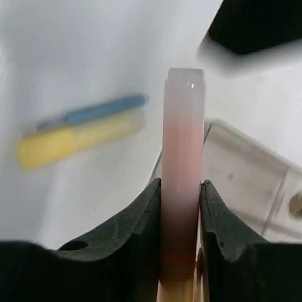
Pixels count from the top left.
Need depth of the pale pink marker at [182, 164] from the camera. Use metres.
0.112 metres
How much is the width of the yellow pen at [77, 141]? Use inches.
0.9 inches
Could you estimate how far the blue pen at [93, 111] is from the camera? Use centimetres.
28.5 centimetres
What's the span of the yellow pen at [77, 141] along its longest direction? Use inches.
4.6 inches
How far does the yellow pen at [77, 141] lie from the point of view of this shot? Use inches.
10.8 inches
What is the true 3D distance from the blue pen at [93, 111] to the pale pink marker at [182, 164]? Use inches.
7.7 inches
